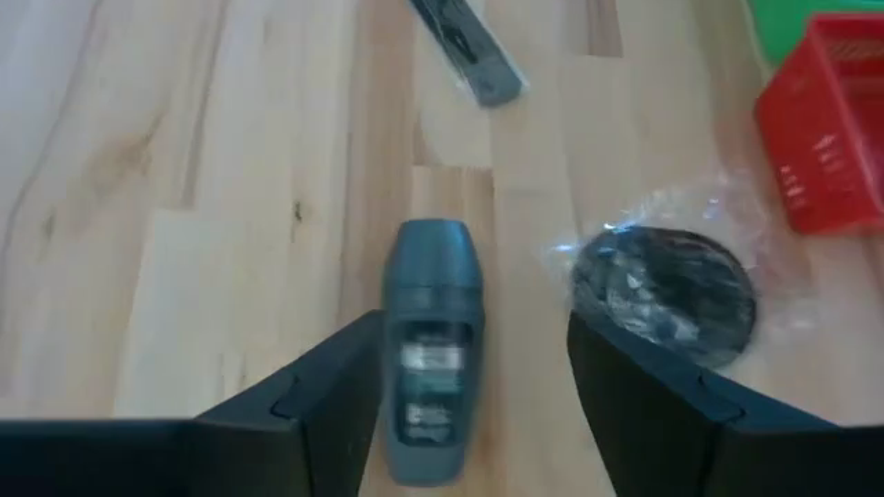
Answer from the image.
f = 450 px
Suppose the dark roll-on stick at (431, 347) stays put and the black disc is blown away from it. Would the black disc drift to the right in the photo?

Yes

If a horizontal line sweeps up the photo from its bottom edge, which would it touch first, the black disc or the slim dark stick at (463, 54)?

The black disc

To crop away whatever lies beyond the black disc, on the side opposite the dark roll-on stick at (431, 347), which edge of the image would you trim, left or right?

Right

In a depth visualization where nearer surfaces are drawn brighter, which would appear brighter, the slim dark stick at (463, 54) or the dark roll-on stick at (431, 347)?

The dark roll-on stick

If the photo is revealed on screen with a downward wipe, which of the slim dark stick at (463, 54) or the dark roll-on stick at (431, 347) shows up first?

The slim dark stick

